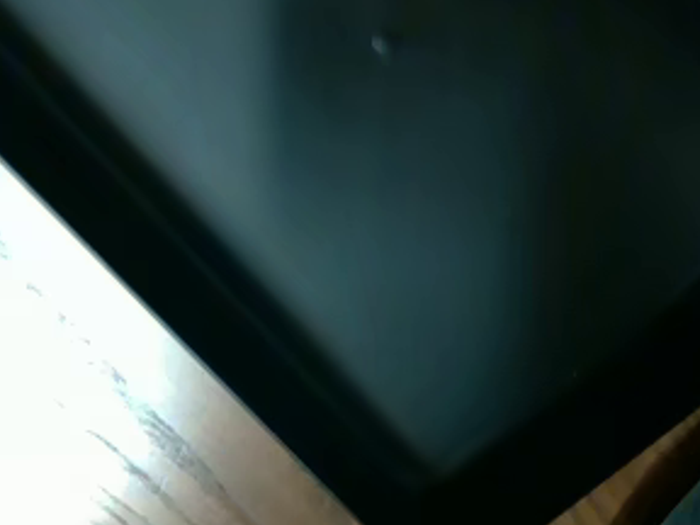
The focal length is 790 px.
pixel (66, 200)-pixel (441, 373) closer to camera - Pixel (66, 200).
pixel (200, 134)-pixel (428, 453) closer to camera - Pixel (200, 134).
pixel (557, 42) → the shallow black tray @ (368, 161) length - 67 millimeters.
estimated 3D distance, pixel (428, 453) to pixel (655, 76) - 142 millimeters.
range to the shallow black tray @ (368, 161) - 242 millimeters.
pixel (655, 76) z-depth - 248 millimeters.
